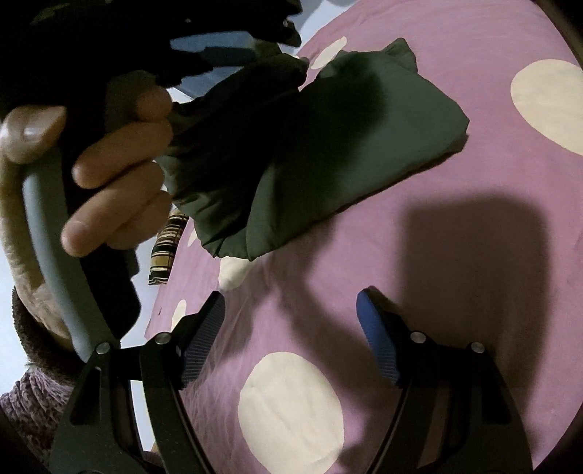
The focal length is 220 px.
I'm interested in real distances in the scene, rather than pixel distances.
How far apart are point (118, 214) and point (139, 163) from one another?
2.3cm

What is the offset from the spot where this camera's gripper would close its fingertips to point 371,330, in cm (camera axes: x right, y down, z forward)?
(3.3, 0.4, -4.4)

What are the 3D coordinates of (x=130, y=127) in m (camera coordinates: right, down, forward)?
(-0.060, -0.040, 0.061)

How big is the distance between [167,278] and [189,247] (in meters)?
0.335

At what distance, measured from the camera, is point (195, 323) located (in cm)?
8.5

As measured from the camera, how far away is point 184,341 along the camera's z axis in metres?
0.073

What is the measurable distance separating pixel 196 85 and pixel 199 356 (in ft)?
3.270

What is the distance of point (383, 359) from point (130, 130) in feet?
0.415

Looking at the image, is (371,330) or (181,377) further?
(371,330)

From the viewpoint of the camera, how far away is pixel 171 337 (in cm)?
7.3

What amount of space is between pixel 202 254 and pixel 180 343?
0.337 m

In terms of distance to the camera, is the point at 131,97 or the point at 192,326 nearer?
the point at 131,97

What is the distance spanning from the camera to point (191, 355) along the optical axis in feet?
0.235

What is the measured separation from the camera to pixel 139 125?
65 mm

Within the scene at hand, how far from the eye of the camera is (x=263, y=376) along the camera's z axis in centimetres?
13.7

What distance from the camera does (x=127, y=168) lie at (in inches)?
2.57

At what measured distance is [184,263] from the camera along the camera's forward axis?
0.537 meters

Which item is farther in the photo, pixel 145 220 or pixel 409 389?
pixel 145 220

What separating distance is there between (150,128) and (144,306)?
120.6 cm

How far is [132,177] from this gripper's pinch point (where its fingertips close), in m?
0.105

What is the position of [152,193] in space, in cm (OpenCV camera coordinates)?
(-5.5, -1.6, 7.5)

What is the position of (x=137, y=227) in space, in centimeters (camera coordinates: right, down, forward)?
(-5.9, -0.3, 7.2)

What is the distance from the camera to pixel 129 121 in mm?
62

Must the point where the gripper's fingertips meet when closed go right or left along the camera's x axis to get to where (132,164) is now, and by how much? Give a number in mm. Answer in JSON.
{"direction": "left", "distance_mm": 62}
